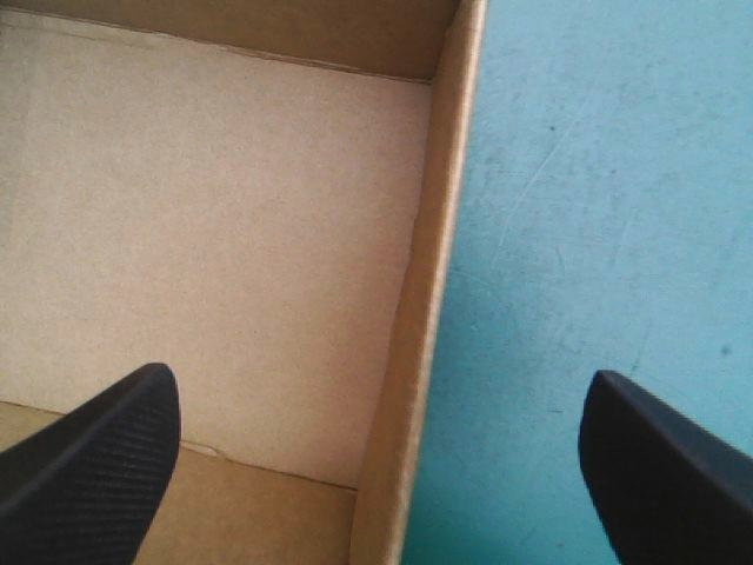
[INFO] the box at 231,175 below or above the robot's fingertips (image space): Above
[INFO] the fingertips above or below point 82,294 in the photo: Below
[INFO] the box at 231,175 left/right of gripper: Left
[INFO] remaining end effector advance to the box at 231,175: 15.3 cm
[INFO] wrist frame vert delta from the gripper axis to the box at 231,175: Up 1.4 cm
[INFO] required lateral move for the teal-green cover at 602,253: Right
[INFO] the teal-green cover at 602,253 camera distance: 24.9 cm
